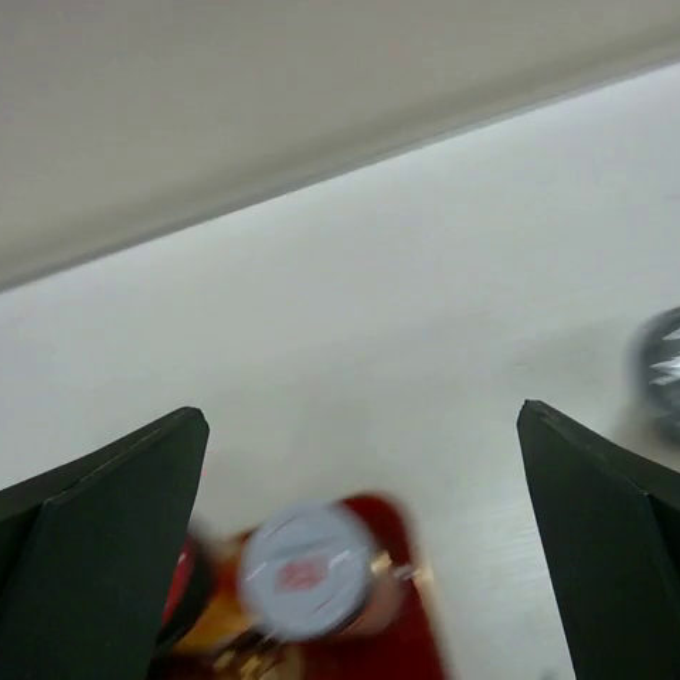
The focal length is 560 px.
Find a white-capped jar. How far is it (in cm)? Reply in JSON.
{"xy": [315, 573], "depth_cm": 25.8}
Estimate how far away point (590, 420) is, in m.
0.358
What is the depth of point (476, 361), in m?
0.398
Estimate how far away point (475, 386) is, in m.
0.389
